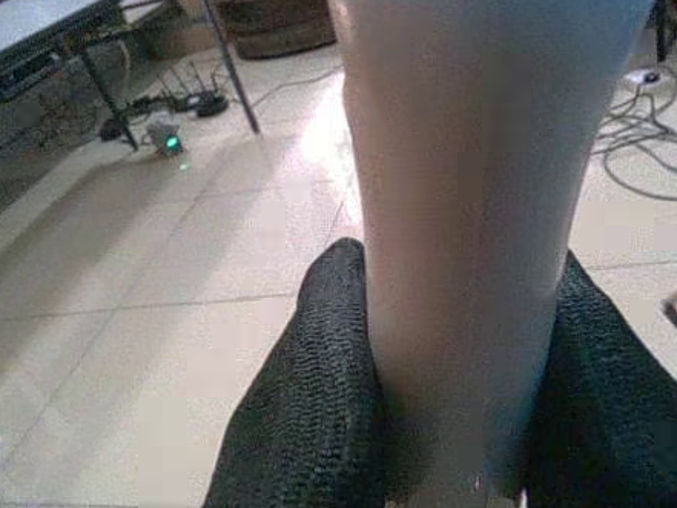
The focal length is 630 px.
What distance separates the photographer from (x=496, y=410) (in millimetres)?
64

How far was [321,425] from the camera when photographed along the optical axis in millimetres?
59

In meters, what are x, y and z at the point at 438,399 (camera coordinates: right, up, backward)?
(0.010, -0.015, -0.063)

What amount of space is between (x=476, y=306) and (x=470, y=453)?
2.0 centimetres

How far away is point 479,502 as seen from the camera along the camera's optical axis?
7.4 cm

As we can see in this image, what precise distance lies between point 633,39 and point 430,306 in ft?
0.103

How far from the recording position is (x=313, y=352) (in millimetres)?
65

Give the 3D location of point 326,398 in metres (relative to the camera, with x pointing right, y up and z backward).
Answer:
(-0.001, -0.014, -0.061)

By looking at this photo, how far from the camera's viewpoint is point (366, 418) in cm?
6.1

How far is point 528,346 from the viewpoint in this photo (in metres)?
0.060

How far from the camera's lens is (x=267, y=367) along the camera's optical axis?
0.071 metres

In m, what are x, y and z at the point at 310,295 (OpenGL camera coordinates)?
(-0.003, -0.005, -0.074)

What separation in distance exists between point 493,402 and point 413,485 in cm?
1.7

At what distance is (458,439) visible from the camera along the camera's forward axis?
0.066 m

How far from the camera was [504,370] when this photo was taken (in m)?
0.061

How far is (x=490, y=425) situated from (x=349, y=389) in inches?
0.62
